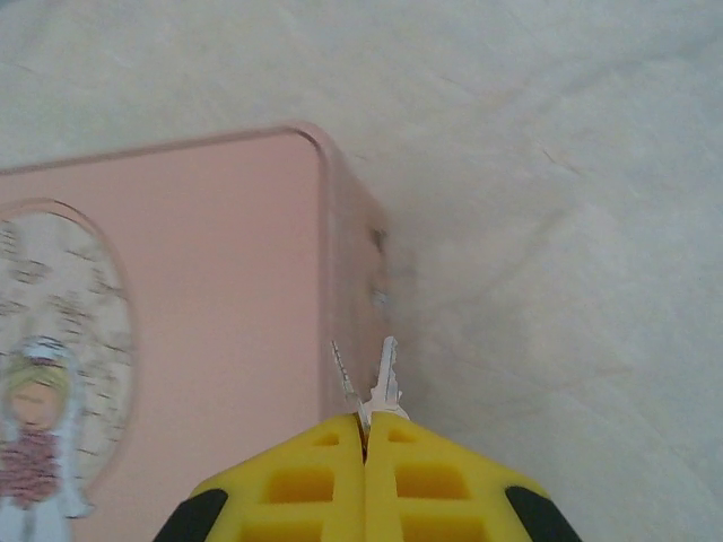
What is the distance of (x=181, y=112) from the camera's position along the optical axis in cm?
25.8

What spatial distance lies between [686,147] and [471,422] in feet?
0.480

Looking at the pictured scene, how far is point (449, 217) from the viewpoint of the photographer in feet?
0.677

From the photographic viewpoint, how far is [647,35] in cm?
19.1

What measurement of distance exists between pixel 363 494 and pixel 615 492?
0.161 meters

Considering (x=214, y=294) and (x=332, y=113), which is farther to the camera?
(x=332, y=113)

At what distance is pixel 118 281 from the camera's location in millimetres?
149

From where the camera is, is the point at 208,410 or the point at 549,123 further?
the point at 549,123

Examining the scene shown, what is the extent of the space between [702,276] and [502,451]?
0.107m

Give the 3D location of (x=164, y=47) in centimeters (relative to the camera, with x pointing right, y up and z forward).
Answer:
(-11.7, 13.6, 26.7)

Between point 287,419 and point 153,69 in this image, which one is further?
point 153,69

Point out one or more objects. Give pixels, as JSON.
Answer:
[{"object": "tiny key", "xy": [386, 383]}]

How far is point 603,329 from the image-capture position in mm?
183

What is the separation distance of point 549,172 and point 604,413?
0.105 metres

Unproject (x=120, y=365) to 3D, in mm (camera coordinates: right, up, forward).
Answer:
(-78, -31, 145)

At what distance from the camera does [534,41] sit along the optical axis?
0.205 meters

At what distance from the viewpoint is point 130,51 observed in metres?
0.275

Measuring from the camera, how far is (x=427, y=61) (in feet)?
0.717
